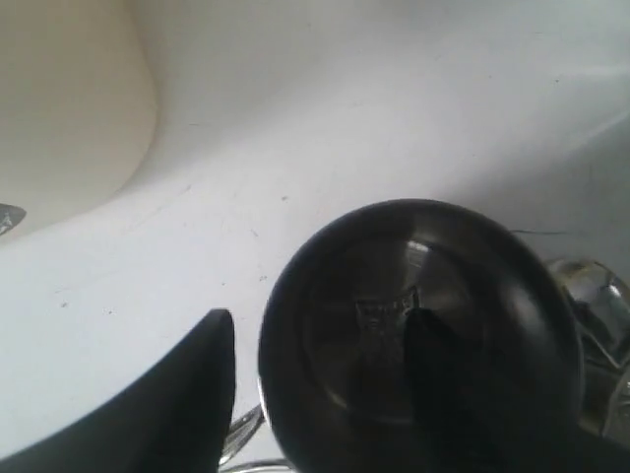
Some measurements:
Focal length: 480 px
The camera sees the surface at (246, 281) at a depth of 0.207 metres.
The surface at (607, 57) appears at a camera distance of 0.210 metres.
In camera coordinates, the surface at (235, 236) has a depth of 0.211 metres.
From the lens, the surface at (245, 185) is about 0.214 metres away.
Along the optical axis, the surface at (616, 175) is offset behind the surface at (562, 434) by 0.135 metres.
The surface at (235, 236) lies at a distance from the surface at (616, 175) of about 0.162 metres.
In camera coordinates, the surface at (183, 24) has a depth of 0.226 metres.
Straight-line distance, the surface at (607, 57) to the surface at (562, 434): 0.195 metres.
